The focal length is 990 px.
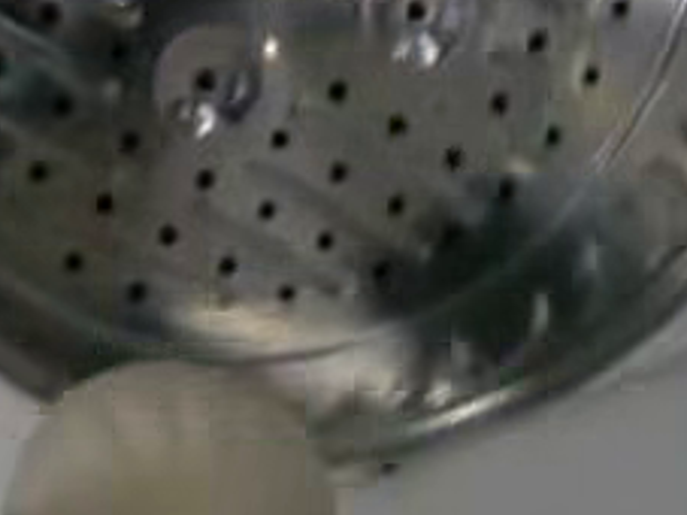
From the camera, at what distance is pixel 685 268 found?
31.0 centimetres

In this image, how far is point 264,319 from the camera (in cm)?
35.2

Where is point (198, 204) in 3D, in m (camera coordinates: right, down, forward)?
(-0.050, -0.018, 0.334)

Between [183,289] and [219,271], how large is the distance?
15 millimetres

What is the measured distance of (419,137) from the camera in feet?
1.149

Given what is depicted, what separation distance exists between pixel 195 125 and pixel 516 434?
12.92 inches

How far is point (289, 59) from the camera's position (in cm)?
32.9

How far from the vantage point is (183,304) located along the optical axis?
0.340 meters

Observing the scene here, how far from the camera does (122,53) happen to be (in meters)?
0.313

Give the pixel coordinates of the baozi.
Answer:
(161,510)

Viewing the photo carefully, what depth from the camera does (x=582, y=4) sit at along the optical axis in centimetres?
35.4

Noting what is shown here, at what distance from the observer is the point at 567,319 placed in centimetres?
32.9

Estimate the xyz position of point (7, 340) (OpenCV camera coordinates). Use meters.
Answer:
(-0.095, 0.023, 0.270)

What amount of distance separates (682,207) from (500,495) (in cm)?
26.6

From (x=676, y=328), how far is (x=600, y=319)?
302 mm
